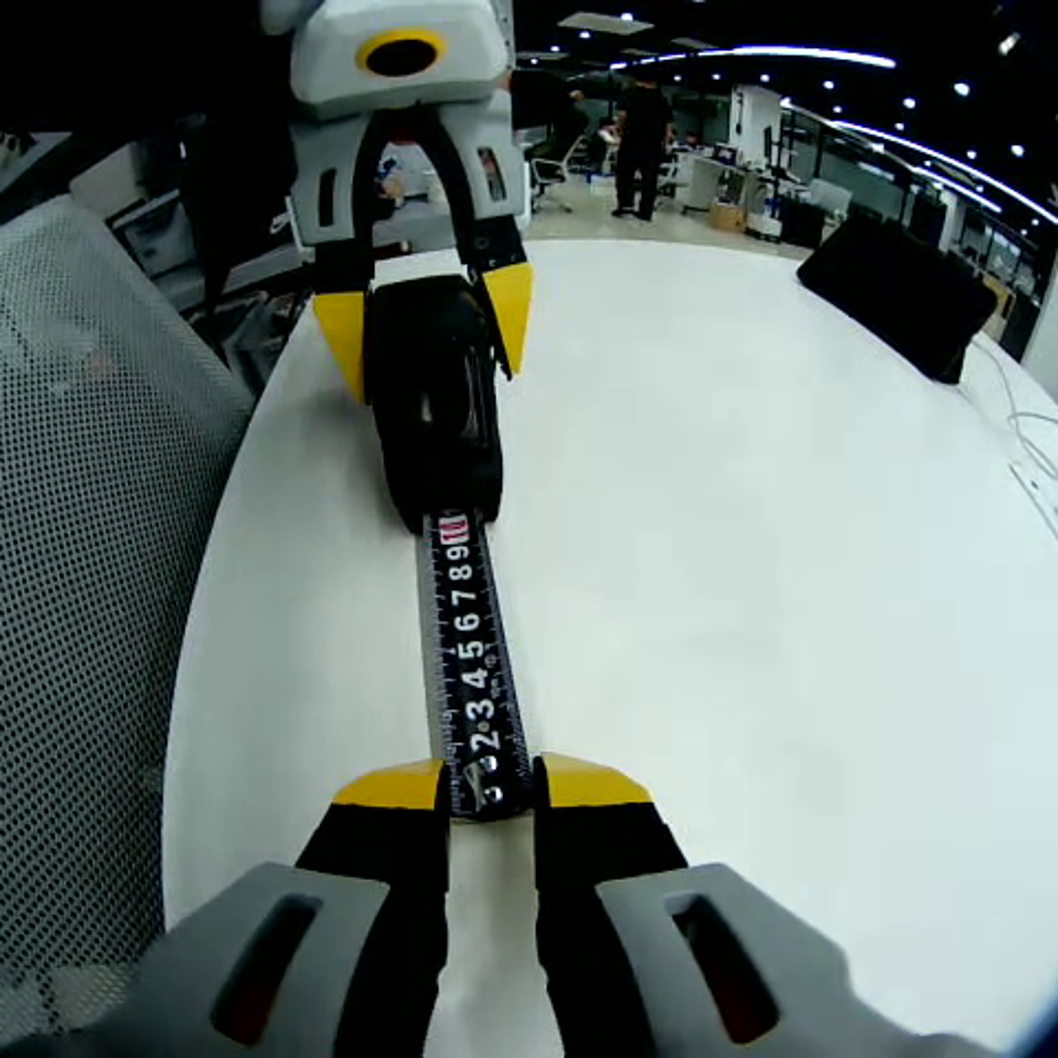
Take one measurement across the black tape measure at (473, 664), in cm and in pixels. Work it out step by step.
True span ≈ 2.4 cm
Opposite edges: (431, 672), (507, 659)
Span in pixels = √((507 - 431)² + (672 - 659)²) = 77 px
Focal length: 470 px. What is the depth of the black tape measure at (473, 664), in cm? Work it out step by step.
Distance from the camera = focal length × true span / span in pixels = 470 × 2.4 / 77 = 14.6 cm
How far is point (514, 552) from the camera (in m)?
0.179
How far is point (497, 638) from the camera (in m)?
0.146
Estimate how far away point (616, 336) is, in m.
0.290
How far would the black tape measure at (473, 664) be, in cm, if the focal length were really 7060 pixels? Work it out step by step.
Distance from the camera = focal length × true span / span in pixels = 7060 × 2.4 / 77 = 220.1 cm
